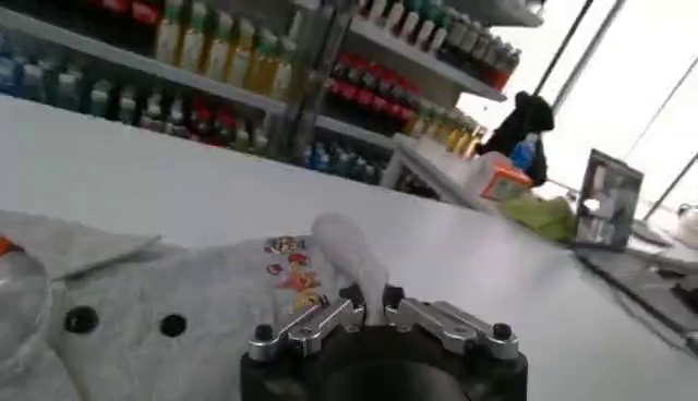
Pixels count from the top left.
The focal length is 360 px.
The camera sees the grey shirt at (164, 300) at a depth of 0.25 metres.
Of the two, the spot at (492, 55) and the spot at (229, 83), the farther is the spot at (492, 55).
Measured from the camera, the spot at (136, 132) is 0.46 metres away.
